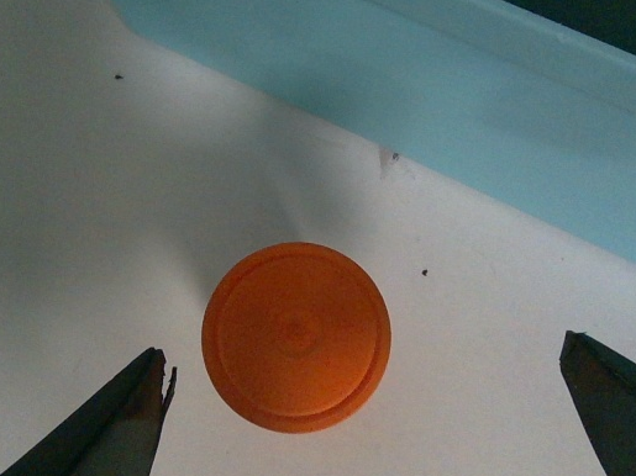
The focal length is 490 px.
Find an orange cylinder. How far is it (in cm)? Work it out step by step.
Location: (294, 336)
Edges: (229, 405), (362, 271)
Apparent size = √((362 - 229)² + (405 - 271)²) = 189 px
Physical size ≈ 4.5 cm
Distance = focal length · physical size / apparent size = 490 · 4.5 / 189 = 11.7 cm
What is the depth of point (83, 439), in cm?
7.4
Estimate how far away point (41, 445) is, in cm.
7.2
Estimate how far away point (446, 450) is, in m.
0.185
